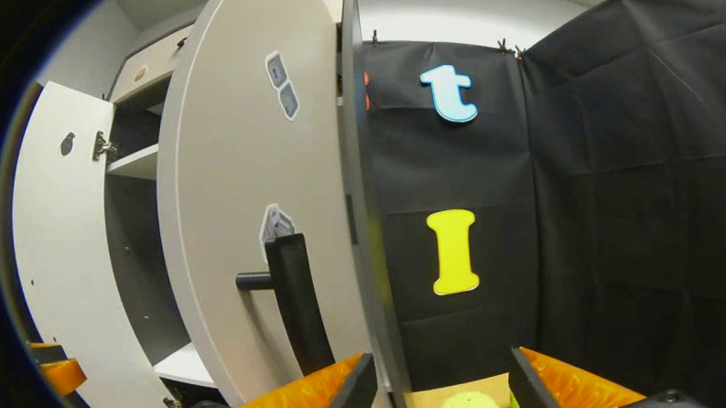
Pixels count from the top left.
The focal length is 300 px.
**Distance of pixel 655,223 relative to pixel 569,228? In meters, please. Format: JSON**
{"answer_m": 0.319}

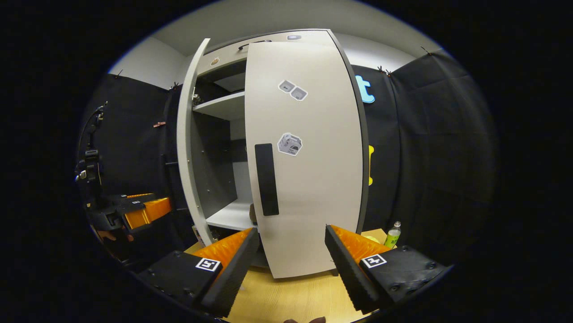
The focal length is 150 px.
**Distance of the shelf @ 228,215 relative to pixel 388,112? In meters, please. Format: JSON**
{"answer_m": 1.206}

